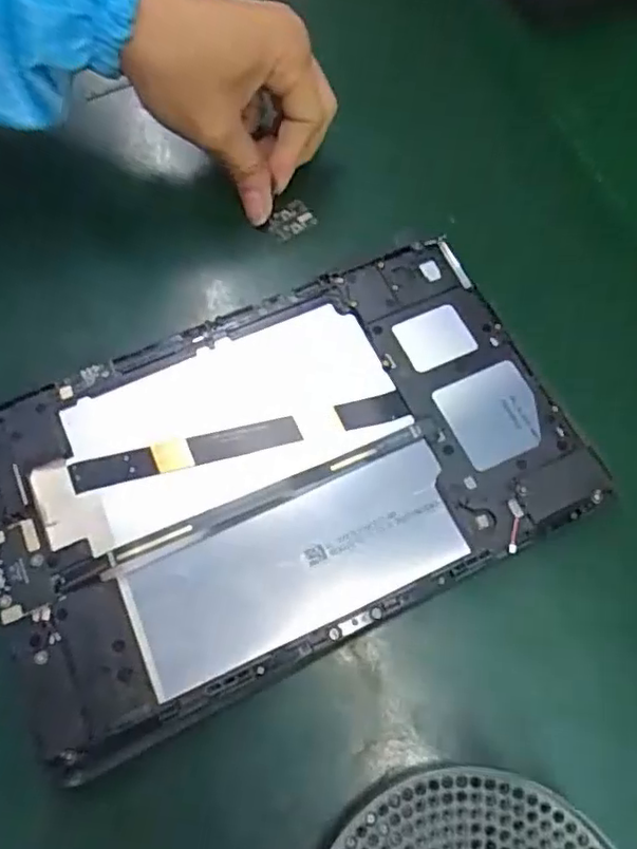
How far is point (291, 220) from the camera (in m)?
0.344
